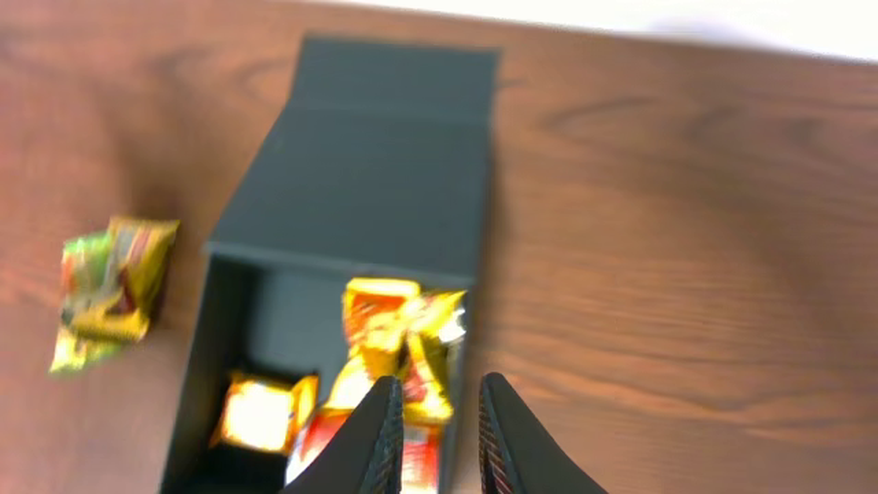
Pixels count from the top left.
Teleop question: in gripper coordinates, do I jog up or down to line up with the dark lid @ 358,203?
down
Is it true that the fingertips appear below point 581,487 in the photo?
no
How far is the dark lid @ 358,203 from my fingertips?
27.5 cm
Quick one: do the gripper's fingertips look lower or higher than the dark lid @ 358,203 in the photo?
lower
